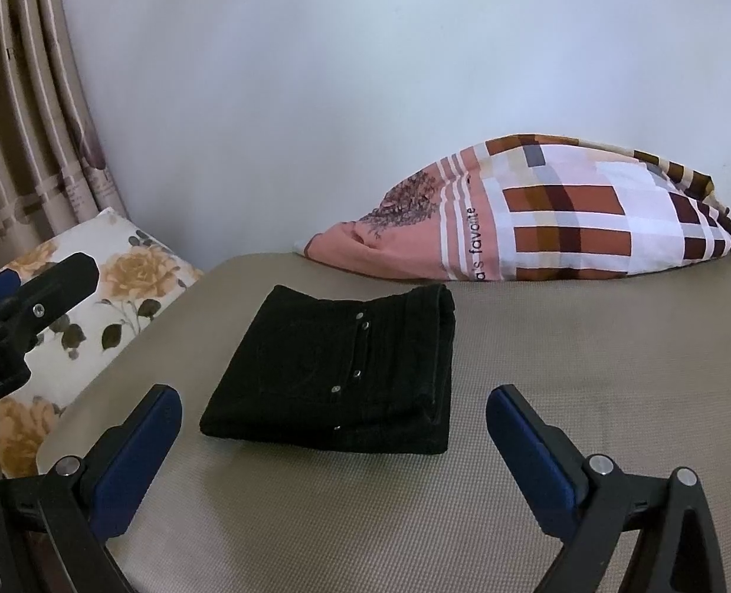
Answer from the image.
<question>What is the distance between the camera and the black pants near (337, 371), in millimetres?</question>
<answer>358 millimetres</answer>
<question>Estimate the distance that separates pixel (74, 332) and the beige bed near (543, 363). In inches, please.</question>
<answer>28.1 inches</answer>
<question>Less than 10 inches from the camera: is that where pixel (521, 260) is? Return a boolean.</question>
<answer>False</answer>
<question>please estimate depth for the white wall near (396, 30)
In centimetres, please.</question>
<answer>49.6 centimetres</answer>
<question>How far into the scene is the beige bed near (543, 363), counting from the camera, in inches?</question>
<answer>13.7 inches</answer>
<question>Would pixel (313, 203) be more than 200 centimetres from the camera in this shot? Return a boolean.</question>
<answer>False</answer>
